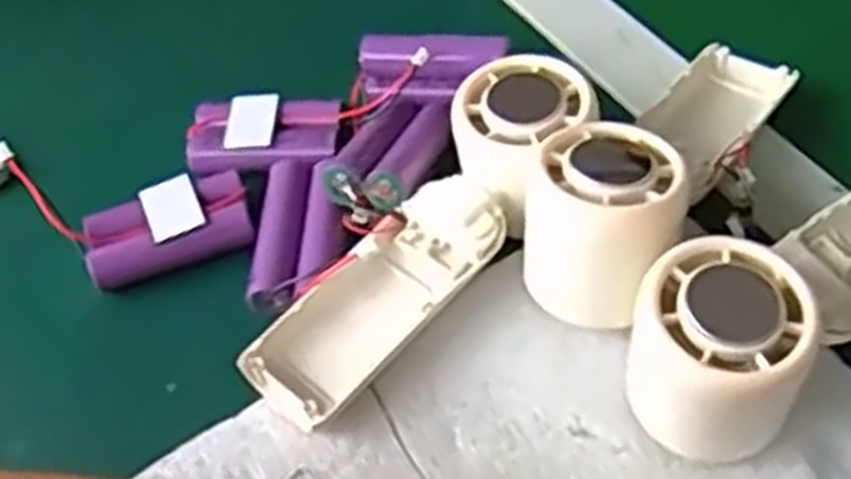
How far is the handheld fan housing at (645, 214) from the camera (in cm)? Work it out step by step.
Opposite edges: (725, 47), (543, 311)
True size ≈ 12.7 cm
Size in pixels = sqrt((725 - 543)^2 + (311 - 47)^2) = 321 px
Focal length ≈ 1090 px
Depth = focal length * true size / size in pixels = 1090 * 12.7 / 321 = 43.1 cm
